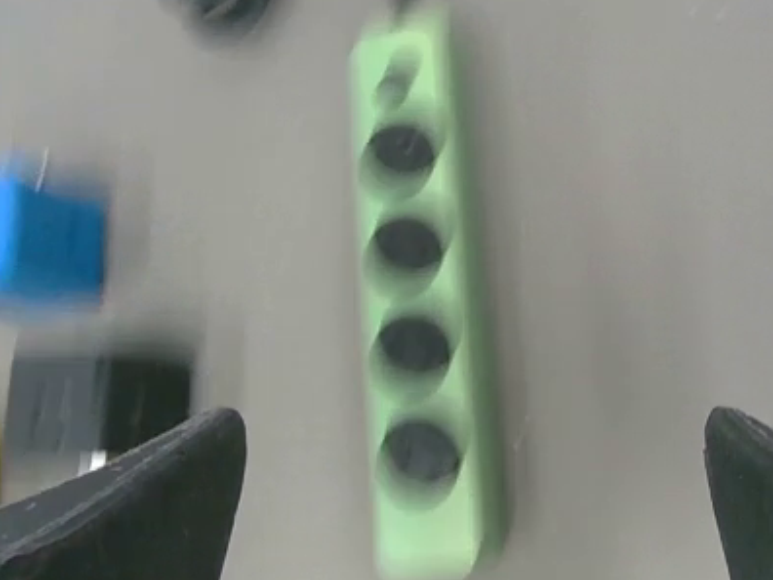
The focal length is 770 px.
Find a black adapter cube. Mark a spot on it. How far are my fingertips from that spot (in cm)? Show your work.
Where the fingertips would meet: at (474, 424), depth ≈ 14.9 cm
Black adapter cube: at (75, 403), depth ≈ 34.2 cm
Ahead = object depth - fingertip depth = 34.2 - 14.9 = 19.3 cm
Right of the fingertips ≈ -18.5 cm
Down from the fingertips ≈ 1.7 cm
Total distance = √(ahead² + right² + down²) = √(19.3² + (-18.5)² + 1.7²) = 26.8 cm
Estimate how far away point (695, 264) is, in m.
0.327
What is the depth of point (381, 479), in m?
0.320
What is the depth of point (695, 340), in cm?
32.1
